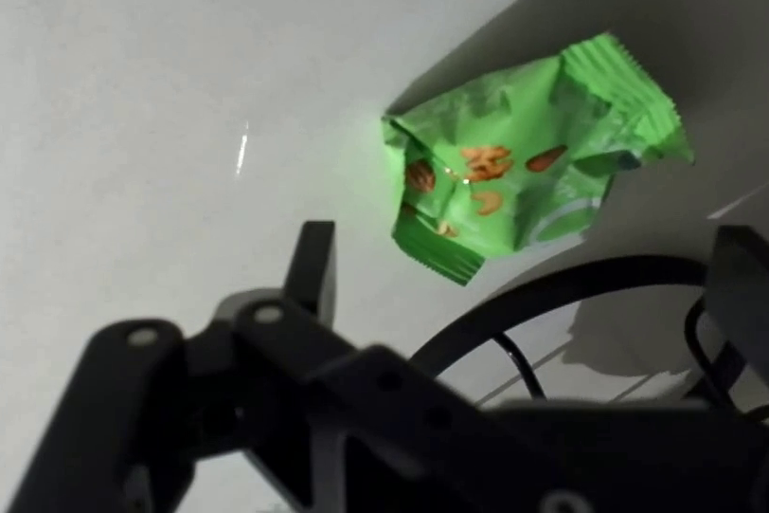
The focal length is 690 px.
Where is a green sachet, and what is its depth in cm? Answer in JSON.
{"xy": [512, 149], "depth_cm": 17.7}
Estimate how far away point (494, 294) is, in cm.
27.6
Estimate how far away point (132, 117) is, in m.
0.18
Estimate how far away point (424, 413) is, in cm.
8.5
